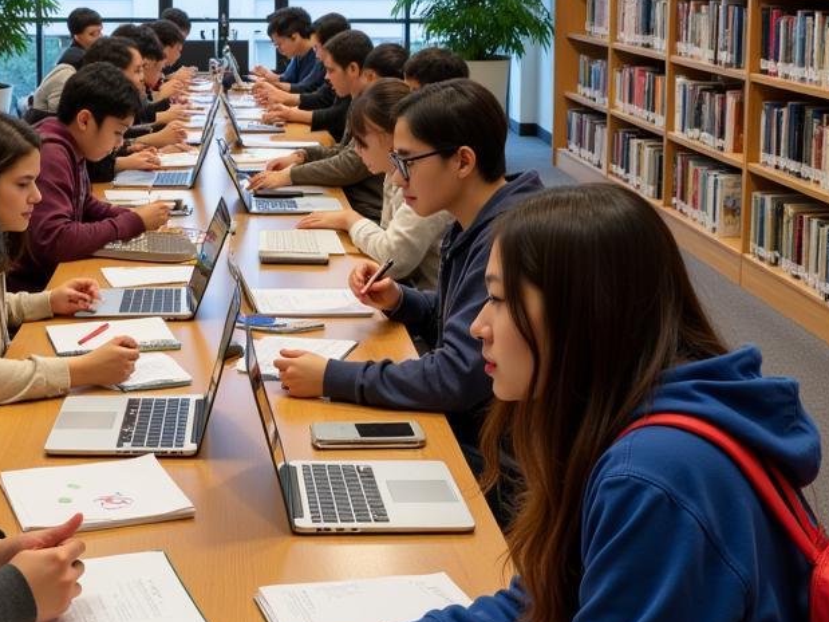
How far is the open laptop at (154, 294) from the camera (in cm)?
335.9
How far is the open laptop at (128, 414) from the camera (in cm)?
248.0
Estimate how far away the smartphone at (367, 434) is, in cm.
243.2
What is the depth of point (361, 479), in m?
2.150
